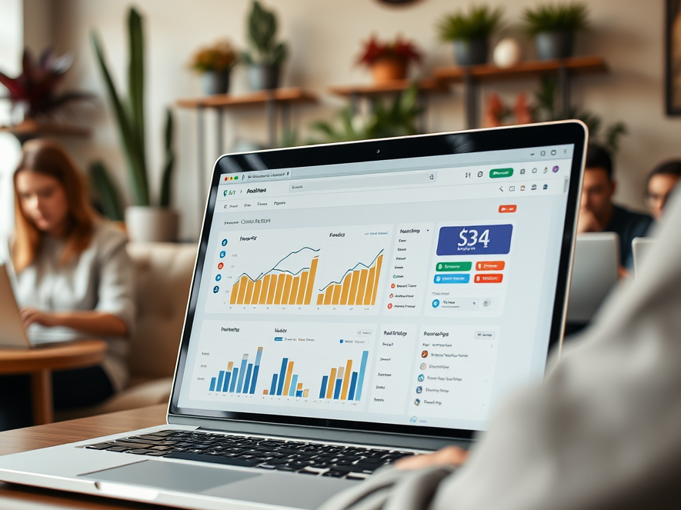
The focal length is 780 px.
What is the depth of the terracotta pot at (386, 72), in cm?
403.5
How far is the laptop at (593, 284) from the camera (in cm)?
155.6
